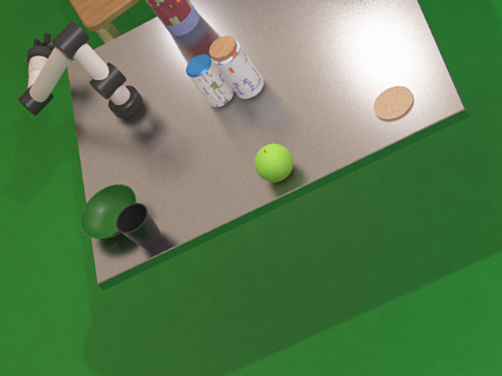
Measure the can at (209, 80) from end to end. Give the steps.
Physical size ≈ 13.3 cm
Edges: (193, 58), (226, 104)
Size in pixels = √((226 - 193)² + (104 - 58)²) = 57 px
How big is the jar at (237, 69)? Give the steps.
Physical size ≈ 15.9 cm
Edges: (216, 39), (255, 94)
Size in pixels = √((255 - 216)² + (94 - 39)²) = 67 px
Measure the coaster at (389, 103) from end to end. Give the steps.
Physical size ≈ 8.7 cm
Edges: (375, 111), (412, 93)
Size in pixels = √((412 - 375)² + (111 - 93)²) = 41 px
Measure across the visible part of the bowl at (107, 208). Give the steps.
Physical size ≈ 14.0 cm
Edges: (93, 237), (120, 184)
Size in pixels = √((120 - 93)² + (237 - 184)²) = 59 px
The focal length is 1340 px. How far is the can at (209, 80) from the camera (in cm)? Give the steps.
Depth = focal length × physical size / size in pixels = 1340 × 13.3 / 57 = 312.7 cm
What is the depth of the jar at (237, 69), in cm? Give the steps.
Depth = focal length × physical size / size in pixels = 1340 × 15.9 / 67 = 318.0 cm
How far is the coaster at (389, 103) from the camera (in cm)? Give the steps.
Depth = focal length × physical size / size in pixels = 1340 × 8.7 / 41 = 284.3 cm
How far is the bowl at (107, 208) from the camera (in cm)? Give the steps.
Depth = focal length × physical size / size in pixels = 1340 × 14.0 / 59 = 318.0 cm
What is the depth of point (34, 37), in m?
4.786
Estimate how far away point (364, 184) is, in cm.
369.5
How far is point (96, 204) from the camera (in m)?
3.072
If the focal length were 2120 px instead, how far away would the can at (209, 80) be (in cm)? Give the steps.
Depth = focal length × physical size / size in pixels = 2120 × 13.3 / 57 = 494.7 cm
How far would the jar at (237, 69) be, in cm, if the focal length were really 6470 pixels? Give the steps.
Depth = focal length × physical size / size in pixels = 6470 × 15.9 / 67 = 1535.4 cm
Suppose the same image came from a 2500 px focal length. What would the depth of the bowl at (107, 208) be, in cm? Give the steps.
Depth = focal length × physical size / size in pixels = 2500 × 14.0 / 59 = 593.2 cm
